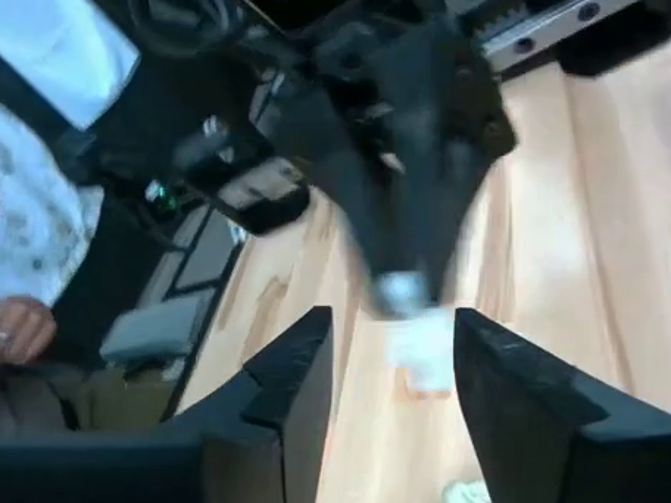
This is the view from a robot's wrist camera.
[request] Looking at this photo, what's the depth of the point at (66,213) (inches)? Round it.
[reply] 91 in.
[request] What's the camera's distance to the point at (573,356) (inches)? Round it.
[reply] 11 in.
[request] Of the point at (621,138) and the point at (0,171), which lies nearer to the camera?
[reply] The point at (621,138).
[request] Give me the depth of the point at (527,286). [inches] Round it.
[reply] 12 in.
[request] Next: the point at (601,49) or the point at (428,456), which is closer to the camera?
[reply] The point at (601,49).
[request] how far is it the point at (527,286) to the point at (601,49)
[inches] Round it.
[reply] 7 in.
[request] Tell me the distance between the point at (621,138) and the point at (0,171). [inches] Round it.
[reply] 92 in.
